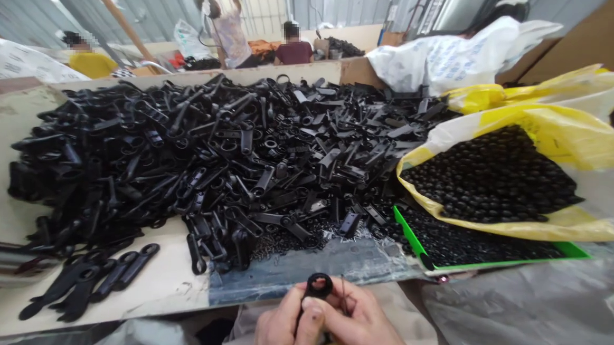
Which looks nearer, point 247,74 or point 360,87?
point 247,74

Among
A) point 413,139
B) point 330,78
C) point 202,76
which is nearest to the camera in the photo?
point 413,139

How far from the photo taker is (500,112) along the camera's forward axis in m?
0.283

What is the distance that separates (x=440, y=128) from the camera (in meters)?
0.326

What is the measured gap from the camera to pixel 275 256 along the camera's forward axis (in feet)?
1.007

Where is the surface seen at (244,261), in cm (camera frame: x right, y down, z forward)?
(-11.6, 21.9, 29.6)

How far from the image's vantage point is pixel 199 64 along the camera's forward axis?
1863mm

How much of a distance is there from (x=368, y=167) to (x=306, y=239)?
0.225 meters

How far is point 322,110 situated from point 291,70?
0.171m

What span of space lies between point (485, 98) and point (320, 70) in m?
0.413

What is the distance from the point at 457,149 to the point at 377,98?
0.295 m

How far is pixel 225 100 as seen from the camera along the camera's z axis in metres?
0.387

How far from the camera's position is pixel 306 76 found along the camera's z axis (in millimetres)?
482

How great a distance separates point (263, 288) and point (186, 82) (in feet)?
2.089

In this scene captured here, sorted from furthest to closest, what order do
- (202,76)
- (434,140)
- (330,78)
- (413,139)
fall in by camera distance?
(330,78), (202,76), (413,139), (434,140)

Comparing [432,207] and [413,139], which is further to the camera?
[413,139]

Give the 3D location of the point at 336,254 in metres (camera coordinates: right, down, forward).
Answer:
(0.055, 0.205, 0.309)

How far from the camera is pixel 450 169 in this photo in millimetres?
385

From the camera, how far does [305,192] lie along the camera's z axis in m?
0.365

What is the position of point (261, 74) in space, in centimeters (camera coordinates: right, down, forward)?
(-12.3, -34.7, 45.2)

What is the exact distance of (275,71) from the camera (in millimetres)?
451

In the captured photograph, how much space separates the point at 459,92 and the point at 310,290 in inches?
25.01
